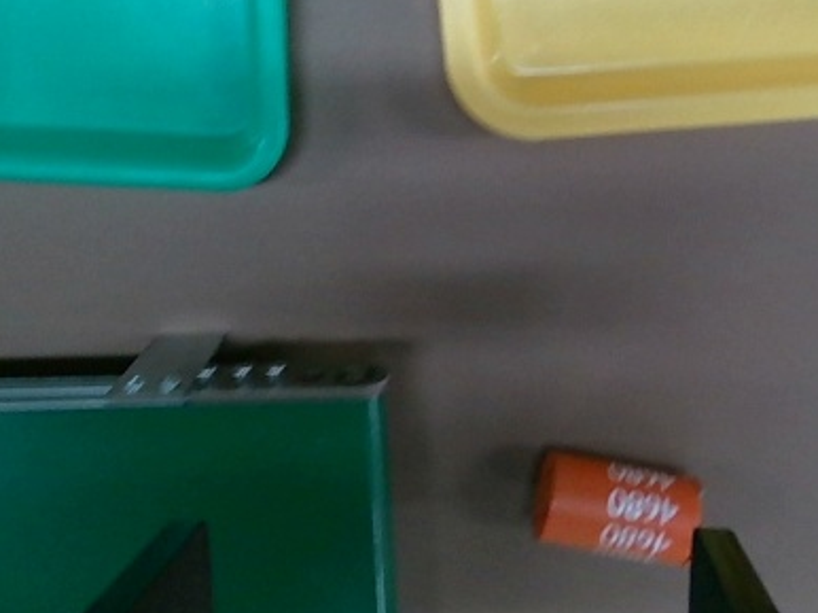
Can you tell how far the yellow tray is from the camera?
36.6 centimeters

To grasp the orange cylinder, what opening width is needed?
4.6 centimeters

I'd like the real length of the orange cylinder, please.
8.1 centimeters

